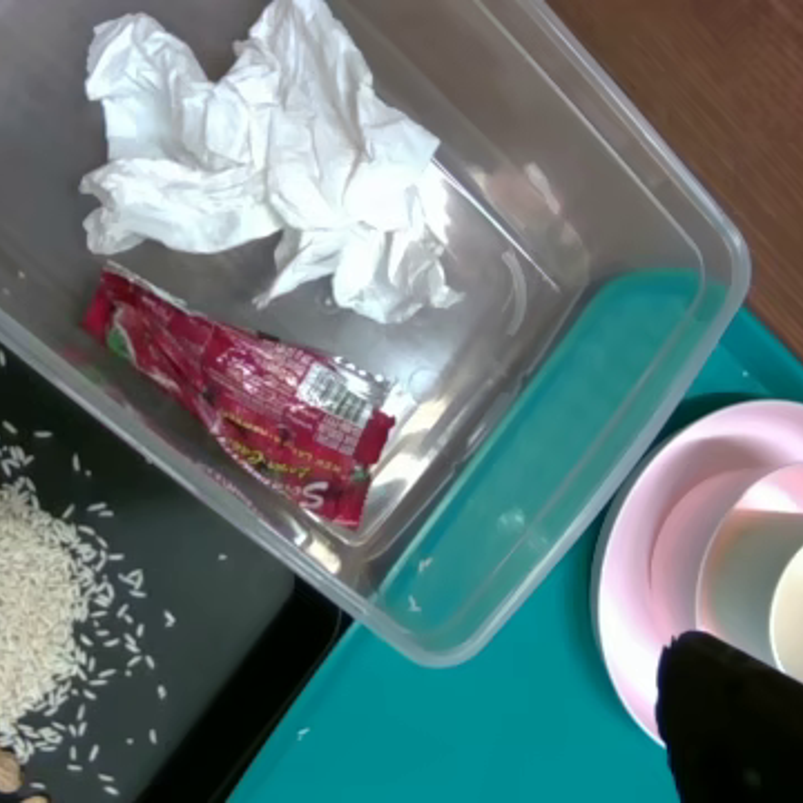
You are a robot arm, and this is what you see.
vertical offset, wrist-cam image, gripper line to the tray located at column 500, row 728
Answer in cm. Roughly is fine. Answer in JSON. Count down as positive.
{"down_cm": 23}

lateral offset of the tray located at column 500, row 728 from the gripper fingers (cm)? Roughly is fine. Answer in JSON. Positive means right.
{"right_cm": 9}

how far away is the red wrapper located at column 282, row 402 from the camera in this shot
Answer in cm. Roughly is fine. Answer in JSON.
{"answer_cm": 30}

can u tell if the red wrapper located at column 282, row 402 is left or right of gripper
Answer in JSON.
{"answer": "left"}

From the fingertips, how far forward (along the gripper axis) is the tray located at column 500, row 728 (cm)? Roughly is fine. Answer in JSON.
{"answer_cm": 18}

